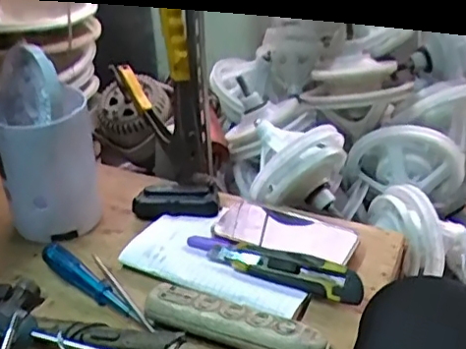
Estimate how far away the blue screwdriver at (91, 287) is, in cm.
64.1
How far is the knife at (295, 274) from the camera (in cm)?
63.5
